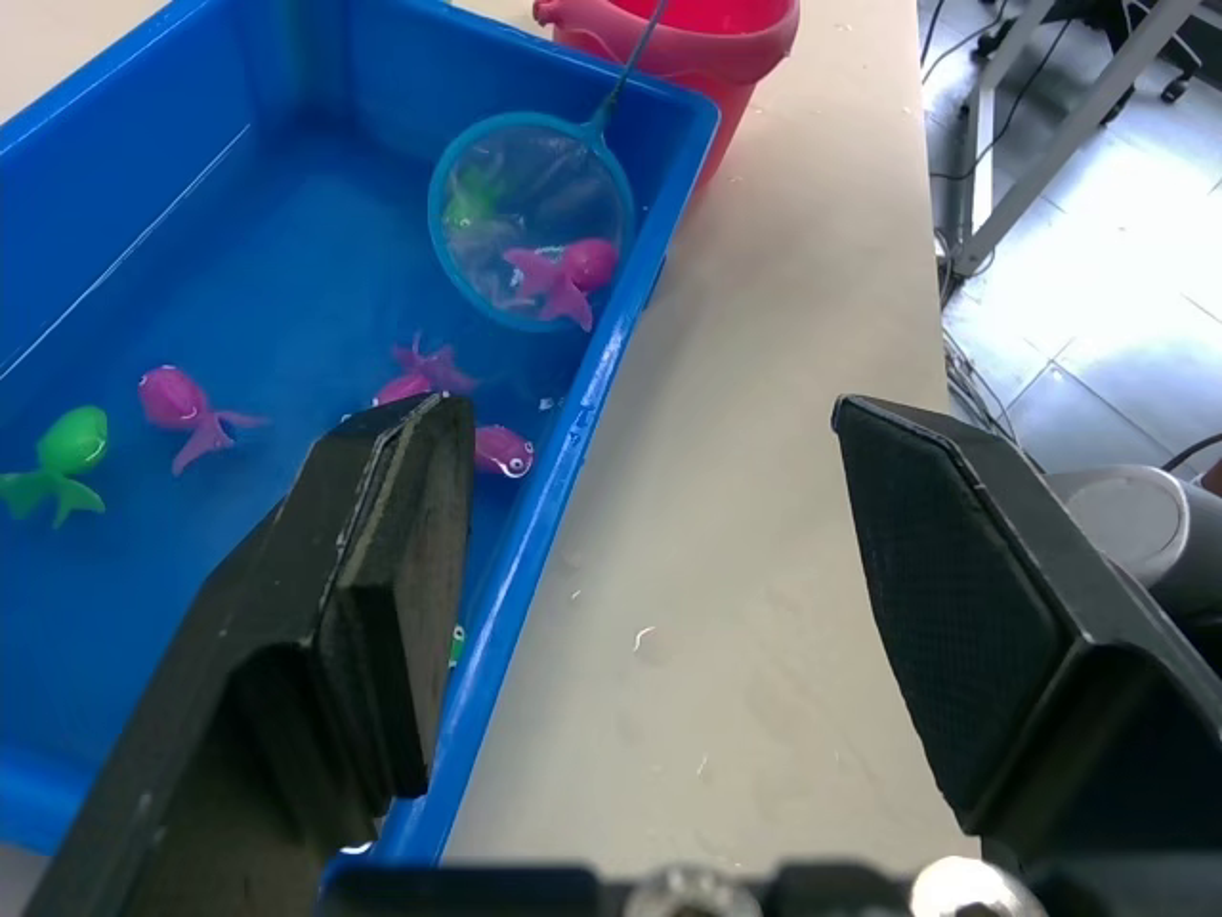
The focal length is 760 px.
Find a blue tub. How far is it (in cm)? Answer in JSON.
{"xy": [214, 191], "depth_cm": 28.1}
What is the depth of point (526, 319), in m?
0.26
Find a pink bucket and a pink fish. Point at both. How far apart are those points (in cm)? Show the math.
Pink bucket: at (711, 46), depth ≈ 28.8 cm
Pink fish: at (172, 400), depth ≈ 23.1 cm
Difference across the image ≈ 22.4 cm
Depth difference = 28.8 - 23.1 = 5.7 cm
Total distance = sqrt(difference across the image^2 + depth difference^2) = sqrt(22.4^2 + 5.7^2) = 23.1 cm
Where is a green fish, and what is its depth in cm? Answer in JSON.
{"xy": [73, 444], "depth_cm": 21.9}
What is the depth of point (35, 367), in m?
0.23
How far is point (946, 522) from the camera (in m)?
0.07
